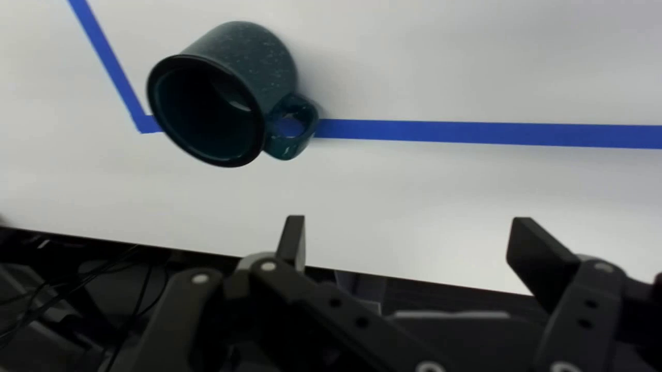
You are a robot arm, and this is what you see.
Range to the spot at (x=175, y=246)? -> 641 mm.
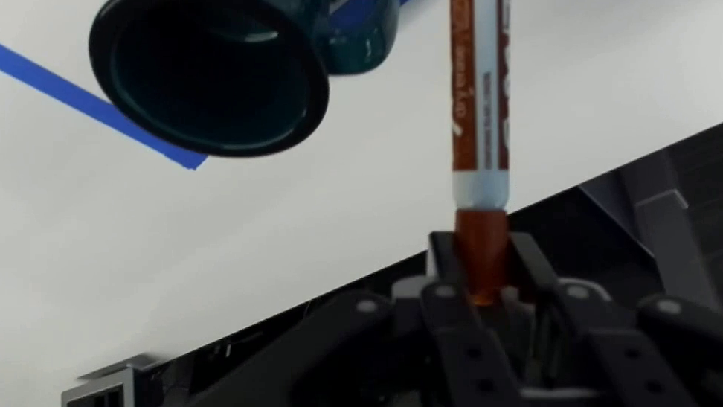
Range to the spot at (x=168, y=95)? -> 279 mm.
